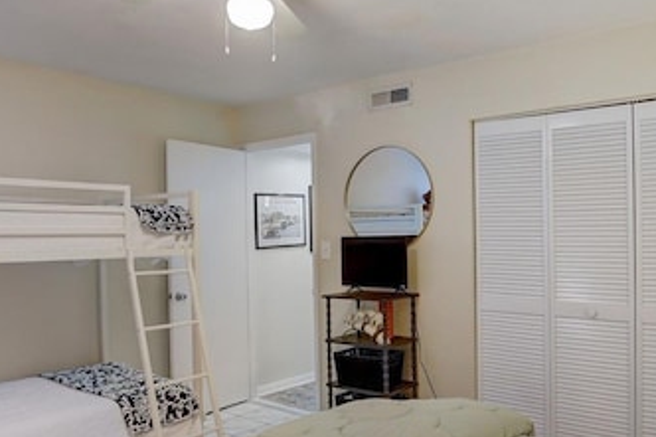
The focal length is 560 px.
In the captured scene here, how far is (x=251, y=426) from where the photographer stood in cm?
402

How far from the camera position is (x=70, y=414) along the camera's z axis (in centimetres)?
264

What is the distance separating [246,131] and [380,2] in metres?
2.29

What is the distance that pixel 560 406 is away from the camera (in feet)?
9.99

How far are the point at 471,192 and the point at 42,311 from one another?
2770mm

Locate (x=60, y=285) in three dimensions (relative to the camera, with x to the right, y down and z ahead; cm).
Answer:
(-169, 44, 364)

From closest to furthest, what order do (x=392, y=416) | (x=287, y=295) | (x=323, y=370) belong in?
(x=392, y=416) < (x=323, y=370) < (x=287, y=295)

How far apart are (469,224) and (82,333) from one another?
8.58ft

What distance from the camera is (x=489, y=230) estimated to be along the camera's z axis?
3350mm

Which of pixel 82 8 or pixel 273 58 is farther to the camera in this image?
pixel 273 58

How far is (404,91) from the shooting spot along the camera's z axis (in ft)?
12.3

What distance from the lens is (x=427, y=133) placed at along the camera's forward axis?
11.9 feet

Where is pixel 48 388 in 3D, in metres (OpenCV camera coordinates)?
(-1.51, 0.93, 3.09)

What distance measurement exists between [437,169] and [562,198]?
0.82m

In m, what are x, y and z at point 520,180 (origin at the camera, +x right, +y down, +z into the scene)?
(1.14, -0.22, 3.23)

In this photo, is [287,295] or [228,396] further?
[287,295]

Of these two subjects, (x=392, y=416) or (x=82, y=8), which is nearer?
(x=392, y=416)

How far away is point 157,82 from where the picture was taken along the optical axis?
3.97 meters

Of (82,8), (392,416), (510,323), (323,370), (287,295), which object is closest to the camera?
(392,416)

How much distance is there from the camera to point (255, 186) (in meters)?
4.90

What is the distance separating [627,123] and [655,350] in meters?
1.19

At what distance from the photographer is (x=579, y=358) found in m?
3.00

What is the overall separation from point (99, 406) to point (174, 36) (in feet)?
6.32
